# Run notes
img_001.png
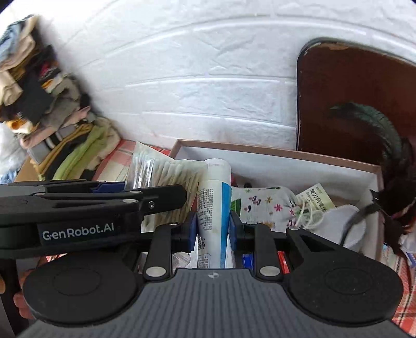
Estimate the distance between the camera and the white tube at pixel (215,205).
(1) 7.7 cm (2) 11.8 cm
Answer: (2) 11.8 cm
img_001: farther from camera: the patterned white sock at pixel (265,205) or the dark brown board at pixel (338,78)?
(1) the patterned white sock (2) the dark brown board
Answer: (1) the patterned white sock
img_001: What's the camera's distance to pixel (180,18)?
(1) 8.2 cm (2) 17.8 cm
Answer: (2) 17.8 cm
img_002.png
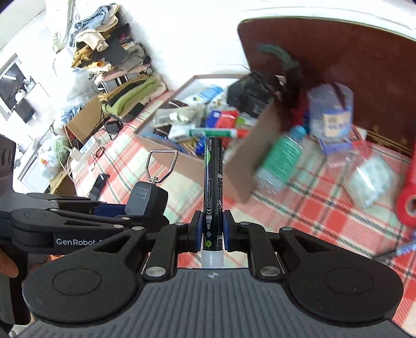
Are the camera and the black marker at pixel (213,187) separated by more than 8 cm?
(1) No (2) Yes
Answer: (2) Yes
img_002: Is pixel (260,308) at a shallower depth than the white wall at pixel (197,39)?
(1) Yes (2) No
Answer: (1) Yes
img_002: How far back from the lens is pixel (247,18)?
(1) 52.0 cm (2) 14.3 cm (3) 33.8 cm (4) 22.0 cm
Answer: (3) 33.8 cm
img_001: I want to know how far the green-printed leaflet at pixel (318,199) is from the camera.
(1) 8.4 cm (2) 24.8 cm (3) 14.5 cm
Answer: (2) 24.8 cm
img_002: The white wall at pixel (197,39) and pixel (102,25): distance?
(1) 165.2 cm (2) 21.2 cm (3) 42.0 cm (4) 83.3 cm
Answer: (3) 42.0 cm
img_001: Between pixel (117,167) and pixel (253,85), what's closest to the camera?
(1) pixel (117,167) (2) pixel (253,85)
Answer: (2) pixel (253,85)
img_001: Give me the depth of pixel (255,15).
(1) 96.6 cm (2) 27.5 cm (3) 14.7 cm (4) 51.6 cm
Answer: (3) 14.7 cm
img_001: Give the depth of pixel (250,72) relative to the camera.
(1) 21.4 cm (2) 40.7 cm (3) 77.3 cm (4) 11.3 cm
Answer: (1) 21.4 cm
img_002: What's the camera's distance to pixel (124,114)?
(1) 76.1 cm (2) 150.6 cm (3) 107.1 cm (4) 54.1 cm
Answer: (1) 76.1 cm
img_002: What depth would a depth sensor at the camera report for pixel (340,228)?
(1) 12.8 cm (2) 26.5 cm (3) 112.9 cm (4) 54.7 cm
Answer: (2) 26.5 cm
